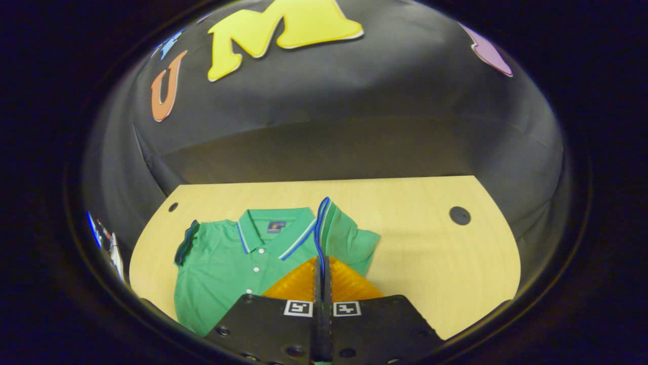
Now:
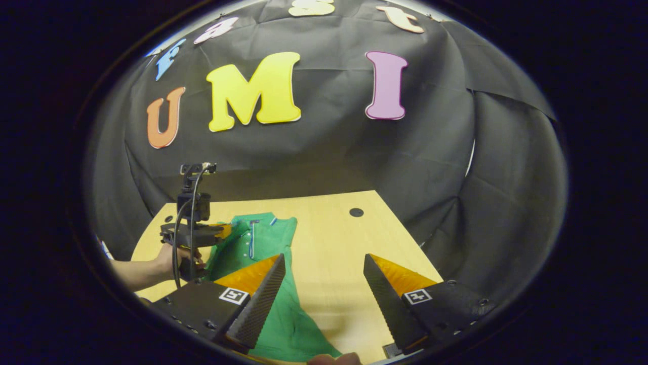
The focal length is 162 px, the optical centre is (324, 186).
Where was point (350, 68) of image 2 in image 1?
out of view
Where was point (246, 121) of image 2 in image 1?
[259, 53]
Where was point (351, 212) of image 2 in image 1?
[452, 214]
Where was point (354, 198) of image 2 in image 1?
[454, 189]
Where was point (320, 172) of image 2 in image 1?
[408, 136]
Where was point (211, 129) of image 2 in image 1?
[211, 77]
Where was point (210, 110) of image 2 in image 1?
[210, 58]
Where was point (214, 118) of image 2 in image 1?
[215, 64]
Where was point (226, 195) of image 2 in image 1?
[242, 173]
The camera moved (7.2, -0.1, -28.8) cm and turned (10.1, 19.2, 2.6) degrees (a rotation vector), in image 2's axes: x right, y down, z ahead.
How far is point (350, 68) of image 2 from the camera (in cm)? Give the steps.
In image 1: out of view, so can't triangulate
Depth by eye ≈ 39.7 cm
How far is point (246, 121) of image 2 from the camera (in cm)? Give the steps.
In image 1: (259, 53)
Lens distortion: too large to triangulate
Depth by eye ≈ 46.0 cm
